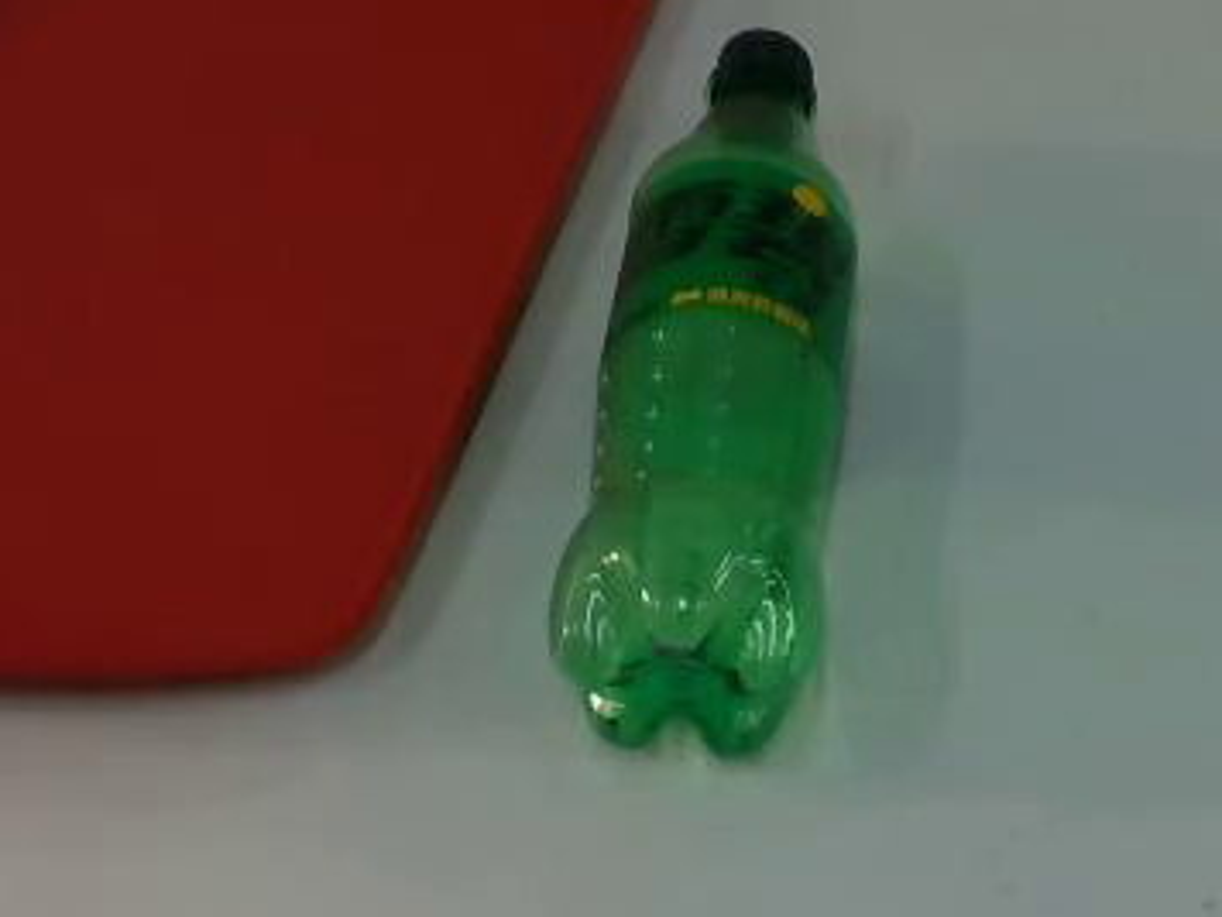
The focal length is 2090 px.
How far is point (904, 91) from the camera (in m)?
0.660
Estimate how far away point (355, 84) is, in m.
0.658
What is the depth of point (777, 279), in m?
0.517
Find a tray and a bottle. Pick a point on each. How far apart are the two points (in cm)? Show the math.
Tray: pixel (221, 94), depth ≈ 65.4 cm
Bottle: pixel (688, 585), depth ≈ 46.2 cm
Offset across the image ≈ 23.0 cm
Depth offset = 65.4 - 46.2 = 19.2 cm
Distance = sqrt(offset across the image^2 + depth offset^2) = sqrt(23.0^2 + 19.2^2) = 30.0 cm
